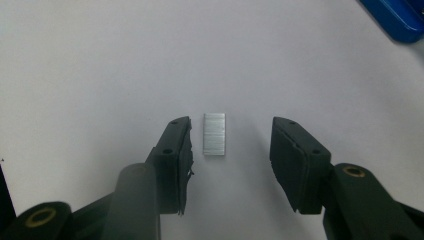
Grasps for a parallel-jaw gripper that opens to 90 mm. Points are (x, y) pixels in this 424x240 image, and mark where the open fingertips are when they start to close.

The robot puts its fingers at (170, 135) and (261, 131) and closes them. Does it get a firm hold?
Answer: Yes

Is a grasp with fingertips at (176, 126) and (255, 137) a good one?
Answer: Yes

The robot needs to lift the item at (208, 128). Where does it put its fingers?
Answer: [[186, 134], [244, 134]]

